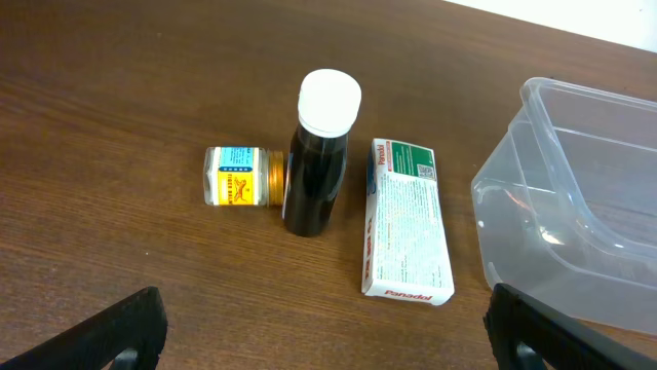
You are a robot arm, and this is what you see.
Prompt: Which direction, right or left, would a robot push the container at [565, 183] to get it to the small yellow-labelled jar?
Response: left

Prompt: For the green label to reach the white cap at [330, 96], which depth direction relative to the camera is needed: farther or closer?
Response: closer

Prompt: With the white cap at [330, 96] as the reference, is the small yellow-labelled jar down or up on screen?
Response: down

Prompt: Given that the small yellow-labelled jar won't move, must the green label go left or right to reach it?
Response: left

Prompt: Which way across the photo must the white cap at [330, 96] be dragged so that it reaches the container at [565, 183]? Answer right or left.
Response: right

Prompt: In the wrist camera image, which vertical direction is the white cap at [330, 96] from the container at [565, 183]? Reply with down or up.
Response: up

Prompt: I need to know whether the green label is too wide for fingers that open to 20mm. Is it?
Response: yes

